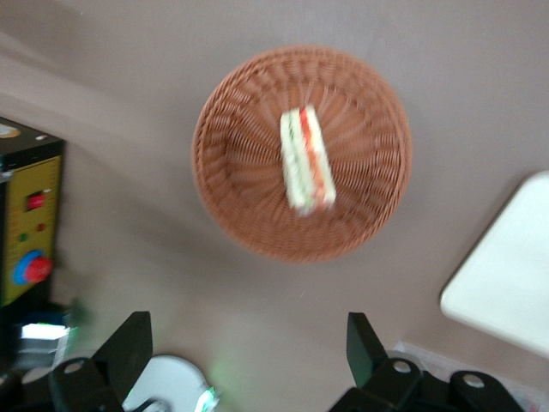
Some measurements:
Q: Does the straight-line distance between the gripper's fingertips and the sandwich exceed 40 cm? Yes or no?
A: No.
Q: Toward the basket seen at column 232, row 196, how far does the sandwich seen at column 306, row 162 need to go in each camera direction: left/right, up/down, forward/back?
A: 10.5 cm to the left, 3.8 cm down and 10.0 cm forward.
